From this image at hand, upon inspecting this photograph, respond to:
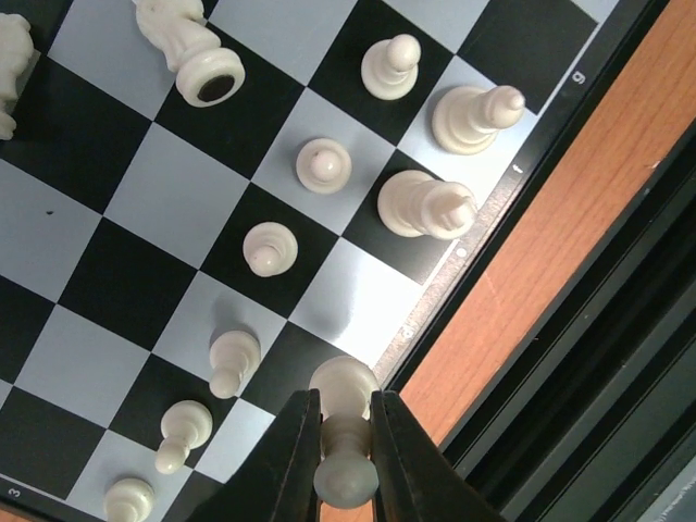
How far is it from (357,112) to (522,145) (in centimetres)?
5.2

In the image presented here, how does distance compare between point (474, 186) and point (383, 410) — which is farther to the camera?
point (474, 186)

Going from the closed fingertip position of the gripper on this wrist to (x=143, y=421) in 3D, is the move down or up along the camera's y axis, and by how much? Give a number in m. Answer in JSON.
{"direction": "down", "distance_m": 0.018}

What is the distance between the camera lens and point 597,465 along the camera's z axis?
0.179m

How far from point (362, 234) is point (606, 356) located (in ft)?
0.409

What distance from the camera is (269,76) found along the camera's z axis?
120mm

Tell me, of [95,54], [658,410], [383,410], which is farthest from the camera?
[658,410]

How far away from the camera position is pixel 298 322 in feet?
0.448

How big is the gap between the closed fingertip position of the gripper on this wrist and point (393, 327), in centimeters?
4.9

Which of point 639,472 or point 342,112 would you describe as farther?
point 639,472

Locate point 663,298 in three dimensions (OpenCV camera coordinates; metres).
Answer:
(0.130, 0.014, 0.171)

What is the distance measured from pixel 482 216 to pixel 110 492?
0.499 ft

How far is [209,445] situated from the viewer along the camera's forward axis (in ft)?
0.470

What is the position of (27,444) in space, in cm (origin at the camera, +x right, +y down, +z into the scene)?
(-10.4, 5.9, 13.8)

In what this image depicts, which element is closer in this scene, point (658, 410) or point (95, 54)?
point (95, 54)

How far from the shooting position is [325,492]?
8.2 cm

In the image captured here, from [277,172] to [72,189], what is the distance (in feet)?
0.196

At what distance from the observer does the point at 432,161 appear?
12.9 centimetres

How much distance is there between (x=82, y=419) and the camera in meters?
0.138

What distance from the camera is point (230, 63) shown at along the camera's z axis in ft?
0.347

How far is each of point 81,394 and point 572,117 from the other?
0.178m

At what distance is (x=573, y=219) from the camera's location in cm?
15.5

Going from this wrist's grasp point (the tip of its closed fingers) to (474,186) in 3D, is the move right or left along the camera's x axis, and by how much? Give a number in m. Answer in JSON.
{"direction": "right", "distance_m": 0.040}

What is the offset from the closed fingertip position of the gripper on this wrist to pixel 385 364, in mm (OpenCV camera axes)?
(13, 0, 47)

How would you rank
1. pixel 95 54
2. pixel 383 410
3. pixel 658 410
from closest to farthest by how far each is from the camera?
pixel 383 410 → pixel 95 54 → pixel 658 410

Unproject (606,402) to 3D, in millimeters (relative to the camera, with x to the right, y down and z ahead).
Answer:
(107, 57, 172)

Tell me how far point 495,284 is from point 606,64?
78 millimetres
